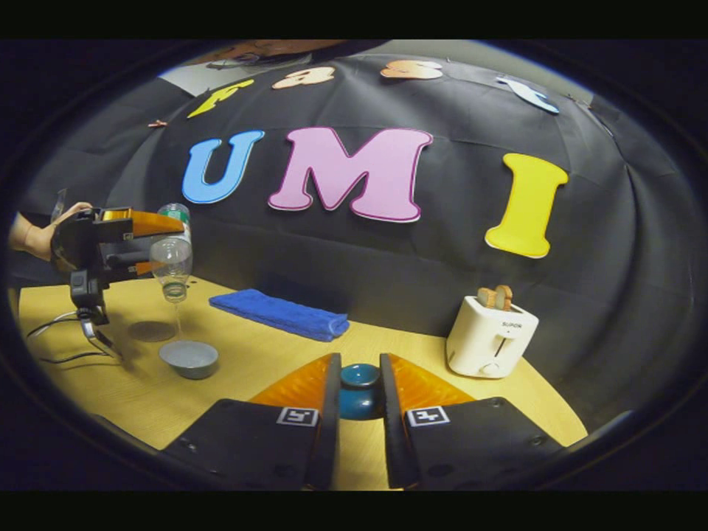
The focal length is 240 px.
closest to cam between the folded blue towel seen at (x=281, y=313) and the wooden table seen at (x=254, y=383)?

the wooden table

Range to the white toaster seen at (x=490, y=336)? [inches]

Around 12.6 in.

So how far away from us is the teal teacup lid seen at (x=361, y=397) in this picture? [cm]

About 10.6 cm.

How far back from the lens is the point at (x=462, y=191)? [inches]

Roughly 18.7 in.

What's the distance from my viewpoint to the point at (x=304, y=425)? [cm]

That's 6.1 cm.

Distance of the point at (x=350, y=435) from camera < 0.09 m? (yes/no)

no

